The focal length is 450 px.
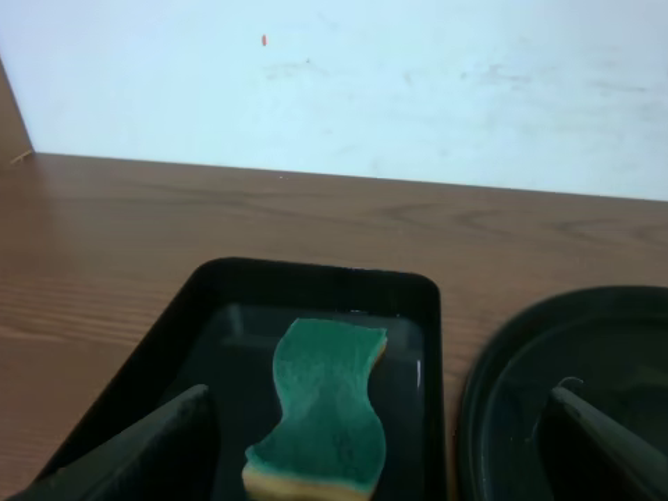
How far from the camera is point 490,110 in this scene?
531 mm

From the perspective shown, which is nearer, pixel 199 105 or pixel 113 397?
pixel 113 397

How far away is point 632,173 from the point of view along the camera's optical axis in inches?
21.44

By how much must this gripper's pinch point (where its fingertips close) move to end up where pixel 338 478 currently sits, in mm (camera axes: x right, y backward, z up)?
(-6, -131, -80)

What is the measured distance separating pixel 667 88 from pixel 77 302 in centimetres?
65.0

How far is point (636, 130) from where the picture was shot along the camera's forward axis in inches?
20.29

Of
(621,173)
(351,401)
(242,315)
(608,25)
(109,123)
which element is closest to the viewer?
(351,401)

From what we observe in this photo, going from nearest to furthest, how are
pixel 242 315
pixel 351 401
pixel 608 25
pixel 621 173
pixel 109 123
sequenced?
1. pixel 351 401
2. pixel 242 315
3. pixel 608 25
4. pixel 621 173
5. pixel 109 123

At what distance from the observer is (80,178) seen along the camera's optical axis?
617 mm

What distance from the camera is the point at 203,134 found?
24.05 inches

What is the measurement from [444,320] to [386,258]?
0.335 ft

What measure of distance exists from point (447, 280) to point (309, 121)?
0.930ft

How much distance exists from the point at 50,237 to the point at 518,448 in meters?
0.48

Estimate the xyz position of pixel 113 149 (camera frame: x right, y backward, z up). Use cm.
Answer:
(-29.9, -64.6, 13.8)

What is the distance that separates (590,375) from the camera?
309 millimetres

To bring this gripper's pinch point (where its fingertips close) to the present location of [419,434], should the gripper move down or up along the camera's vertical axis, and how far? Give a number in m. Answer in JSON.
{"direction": "down", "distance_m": 0.080}

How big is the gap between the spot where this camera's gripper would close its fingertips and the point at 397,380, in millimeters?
228

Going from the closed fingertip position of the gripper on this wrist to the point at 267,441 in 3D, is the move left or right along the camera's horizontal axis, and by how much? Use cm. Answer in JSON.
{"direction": "left", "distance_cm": 4.4}

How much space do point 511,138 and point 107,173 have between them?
52.8 cm

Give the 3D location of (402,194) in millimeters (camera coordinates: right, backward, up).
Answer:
(89, -574, 72)

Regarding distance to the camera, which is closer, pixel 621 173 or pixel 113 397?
pixel 113 397

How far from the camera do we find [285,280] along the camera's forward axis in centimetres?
37.0

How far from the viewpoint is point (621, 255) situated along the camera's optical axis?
0.45 m

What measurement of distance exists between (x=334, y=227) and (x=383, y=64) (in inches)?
7.89

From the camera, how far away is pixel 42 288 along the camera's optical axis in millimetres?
417

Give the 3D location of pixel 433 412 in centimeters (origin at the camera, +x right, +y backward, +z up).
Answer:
(6.2, -27.7, -10.1)

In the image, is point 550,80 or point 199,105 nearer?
point 550,80
